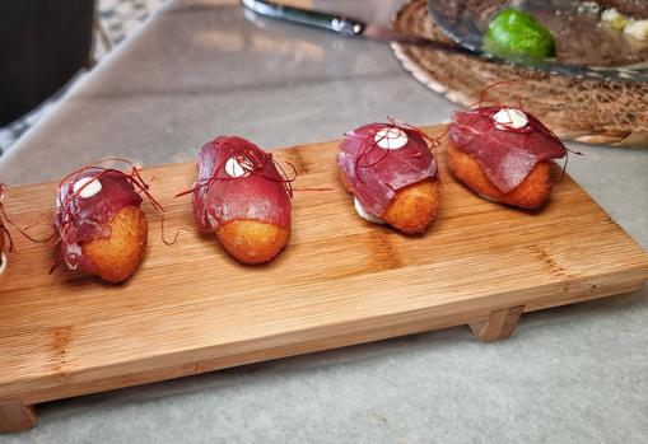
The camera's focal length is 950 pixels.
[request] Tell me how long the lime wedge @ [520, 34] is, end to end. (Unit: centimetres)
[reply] 4.8 centimetres
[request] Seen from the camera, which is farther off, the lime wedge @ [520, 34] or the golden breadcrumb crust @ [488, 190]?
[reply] The lime wedge
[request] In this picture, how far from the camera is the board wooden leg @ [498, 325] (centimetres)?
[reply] 48.5 centimetres
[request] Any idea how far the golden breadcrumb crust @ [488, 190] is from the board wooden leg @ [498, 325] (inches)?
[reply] 3.0 inches
